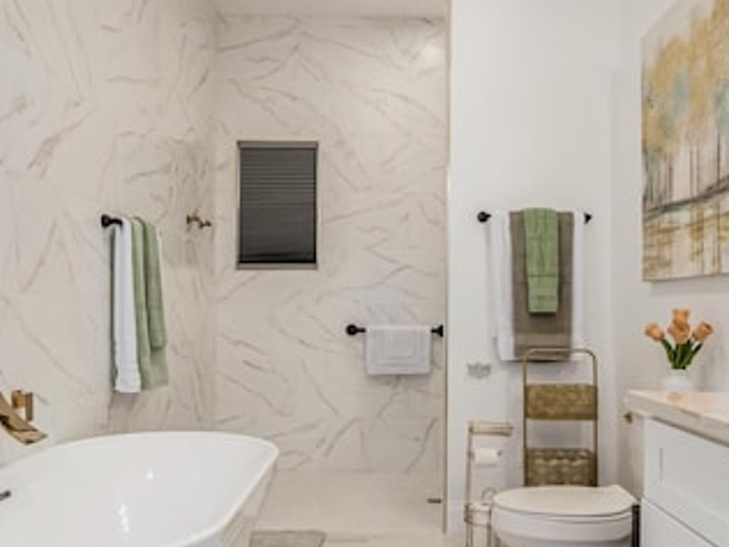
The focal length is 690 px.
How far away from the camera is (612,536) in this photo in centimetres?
203

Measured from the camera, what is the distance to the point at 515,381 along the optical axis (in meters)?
3.11

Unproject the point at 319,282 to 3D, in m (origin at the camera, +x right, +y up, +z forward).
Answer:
(-0.28, -0.07, 4.42)

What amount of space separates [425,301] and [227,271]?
1.28m

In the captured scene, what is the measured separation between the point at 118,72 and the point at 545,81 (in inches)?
72.1

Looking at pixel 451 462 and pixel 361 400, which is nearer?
pixel 451 462

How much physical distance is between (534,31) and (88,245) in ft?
7.01

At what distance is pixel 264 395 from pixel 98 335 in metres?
1.84

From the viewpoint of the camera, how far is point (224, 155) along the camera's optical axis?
449 cm

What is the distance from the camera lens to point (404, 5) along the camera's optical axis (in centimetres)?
438

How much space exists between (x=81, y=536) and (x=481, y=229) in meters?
2.05

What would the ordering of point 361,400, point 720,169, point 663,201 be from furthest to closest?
point 361,400 > point 663,201 > point 720,169

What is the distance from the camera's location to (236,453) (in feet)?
7.75

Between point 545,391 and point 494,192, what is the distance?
924 millimetres

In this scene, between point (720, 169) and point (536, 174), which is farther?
point (536, 174)

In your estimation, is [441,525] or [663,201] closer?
[663,201]

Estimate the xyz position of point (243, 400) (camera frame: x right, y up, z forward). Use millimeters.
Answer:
(-767, -817, 4343)

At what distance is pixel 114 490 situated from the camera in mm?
2206

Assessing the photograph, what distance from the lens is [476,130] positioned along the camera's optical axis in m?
3.22

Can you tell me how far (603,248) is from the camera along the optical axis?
3.16 meters

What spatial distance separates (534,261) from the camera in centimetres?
303

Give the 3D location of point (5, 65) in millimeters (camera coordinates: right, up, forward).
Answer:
(-1030, 586, 2080)

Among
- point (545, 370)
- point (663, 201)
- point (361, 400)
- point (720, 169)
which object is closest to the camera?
point (720, 169)
